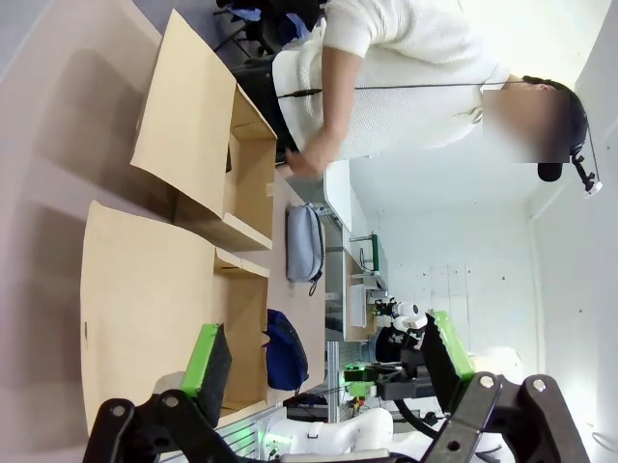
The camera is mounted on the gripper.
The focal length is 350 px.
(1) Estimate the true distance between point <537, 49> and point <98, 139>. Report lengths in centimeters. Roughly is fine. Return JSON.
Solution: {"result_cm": 304}
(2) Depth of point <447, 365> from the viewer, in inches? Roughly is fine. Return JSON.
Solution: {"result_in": 5}
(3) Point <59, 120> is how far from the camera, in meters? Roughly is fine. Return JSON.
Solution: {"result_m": 0.30}
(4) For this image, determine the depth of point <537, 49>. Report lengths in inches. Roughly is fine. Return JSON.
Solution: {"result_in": 82}
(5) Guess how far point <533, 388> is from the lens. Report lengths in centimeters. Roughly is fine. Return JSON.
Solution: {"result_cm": 9}
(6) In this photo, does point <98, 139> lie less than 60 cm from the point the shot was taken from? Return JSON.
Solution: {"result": true}
